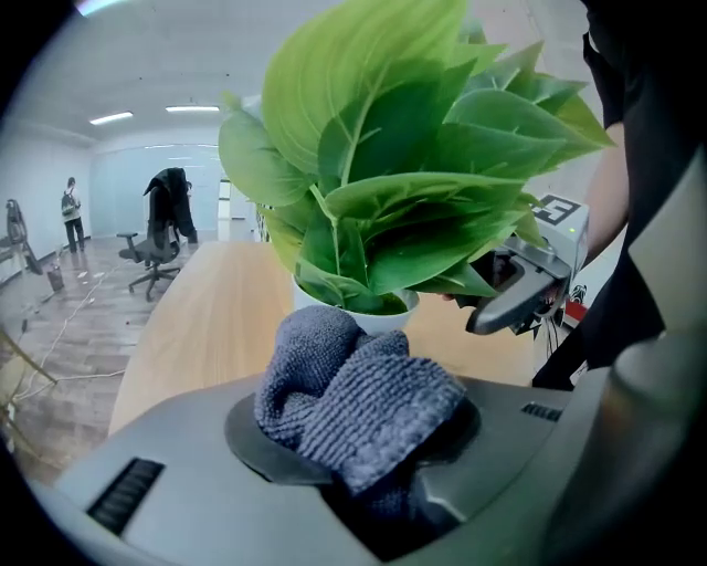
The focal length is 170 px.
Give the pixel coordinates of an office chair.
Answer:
[155, 249]

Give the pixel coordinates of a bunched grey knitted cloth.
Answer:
(354, 398)

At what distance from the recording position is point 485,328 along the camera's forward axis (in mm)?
108

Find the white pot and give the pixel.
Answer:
[370,321]
